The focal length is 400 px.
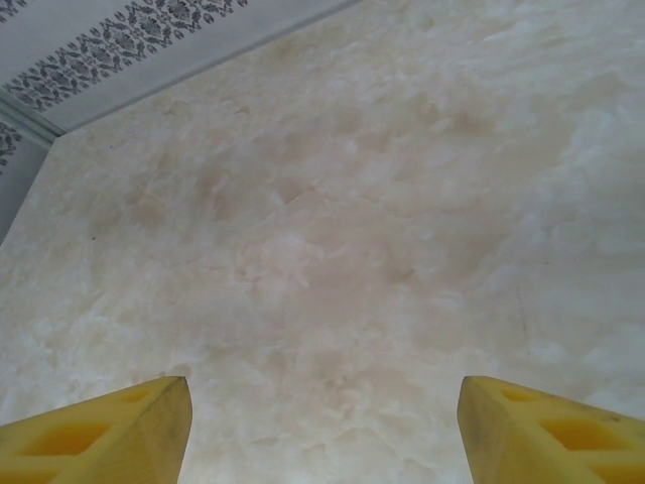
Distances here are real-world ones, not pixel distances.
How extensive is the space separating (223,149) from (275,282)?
206mm

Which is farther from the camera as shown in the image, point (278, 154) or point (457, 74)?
point (278, 154)

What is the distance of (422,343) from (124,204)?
1.440 feet

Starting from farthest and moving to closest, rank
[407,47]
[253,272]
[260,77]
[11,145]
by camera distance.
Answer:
[11,145] → [260,77] → [407,47] → [253,272]

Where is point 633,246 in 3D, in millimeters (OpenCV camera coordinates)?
(173, 0, 218)

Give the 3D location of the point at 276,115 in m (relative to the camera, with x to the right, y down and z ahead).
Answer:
(-0.051, -0.144, 0.437)

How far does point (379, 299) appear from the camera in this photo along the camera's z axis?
0.28 m

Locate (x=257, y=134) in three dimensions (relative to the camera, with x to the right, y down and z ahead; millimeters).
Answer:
(-73, -124, 441)

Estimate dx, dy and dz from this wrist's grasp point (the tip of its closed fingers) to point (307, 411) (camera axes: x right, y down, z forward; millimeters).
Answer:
(-11, 78, 177)

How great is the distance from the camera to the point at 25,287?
55.9 cm

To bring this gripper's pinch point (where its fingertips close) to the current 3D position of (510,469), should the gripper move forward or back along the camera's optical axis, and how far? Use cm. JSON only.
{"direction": "back", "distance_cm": 2.5}

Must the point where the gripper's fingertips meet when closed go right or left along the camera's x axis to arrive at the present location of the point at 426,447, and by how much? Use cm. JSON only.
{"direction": "right", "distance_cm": 5.9}

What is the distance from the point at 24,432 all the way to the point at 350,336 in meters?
0.23

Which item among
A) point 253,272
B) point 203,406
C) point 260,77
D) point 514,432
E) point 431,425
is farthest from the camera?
point 260,77

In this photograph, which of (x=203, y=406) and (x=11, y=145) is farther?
(x=11, y=145)

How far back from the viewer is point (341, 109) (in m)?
0.39

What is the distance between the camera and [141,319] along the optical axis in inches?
15.78

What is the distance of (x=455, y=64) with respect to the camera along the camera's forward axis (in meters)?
0.34

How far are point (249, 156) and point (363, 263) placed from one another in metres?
0.20

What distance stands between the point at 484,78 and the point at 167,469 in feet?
1.12

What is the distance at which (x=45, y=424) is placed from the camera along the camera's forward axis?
0.07 meters

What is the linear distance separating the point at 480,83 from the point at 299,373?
26.9 centimetres

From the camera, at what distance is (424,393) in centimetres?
23.9

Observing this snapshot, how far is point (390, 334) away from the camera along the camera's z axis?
26.5 centimetres

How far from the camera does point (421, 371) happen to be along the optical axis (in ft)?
0.80

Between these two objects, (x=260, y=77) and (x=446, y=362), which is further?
(x=260, y=77)

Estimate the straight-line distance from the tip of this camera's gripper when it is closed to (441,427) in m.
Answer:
0.16
